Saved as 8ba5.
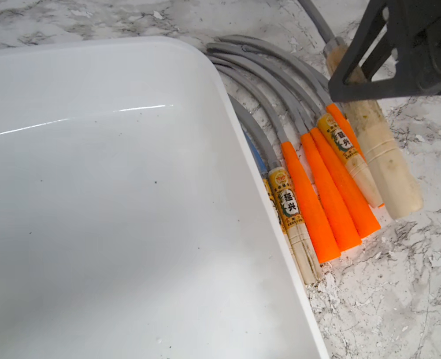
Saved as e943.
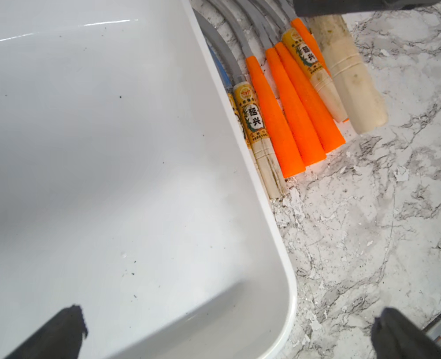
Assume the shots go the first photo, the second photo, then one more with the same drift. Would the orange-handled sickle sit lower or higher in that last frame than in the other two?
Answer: Higher
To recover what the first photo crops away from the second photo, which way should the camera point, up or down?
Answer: Down
